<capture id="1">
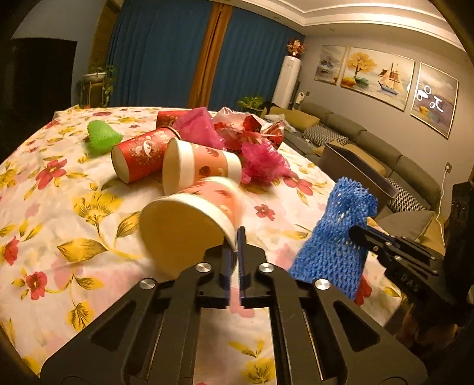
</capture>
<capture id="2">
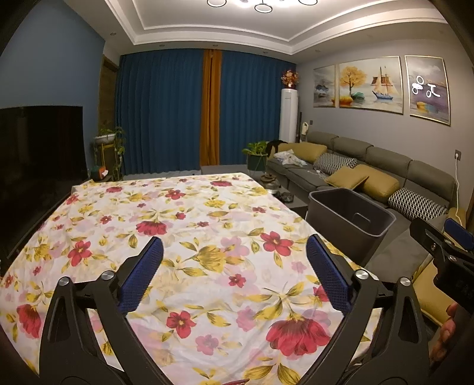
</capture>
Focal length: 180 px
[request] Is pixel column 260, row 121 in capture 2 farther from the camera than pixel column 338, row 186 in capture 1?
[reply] yes
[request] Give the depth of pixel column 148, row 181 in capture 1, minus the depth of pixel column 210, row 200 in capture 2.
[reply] -1.0 ft
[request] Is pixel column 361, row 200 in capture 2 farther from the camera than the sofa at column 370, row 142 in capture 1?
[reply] no
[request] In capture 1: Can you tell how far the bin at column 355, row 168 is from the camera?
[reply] 1.1 ft
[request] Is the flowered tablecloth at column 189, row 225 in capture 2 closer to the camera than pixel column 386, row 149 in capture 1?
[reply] yes
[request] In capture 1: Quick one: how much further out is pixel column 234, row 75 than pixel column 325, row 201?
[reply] 8.5 ft
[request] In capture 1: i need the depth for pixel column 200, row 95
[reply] 9.5 ft
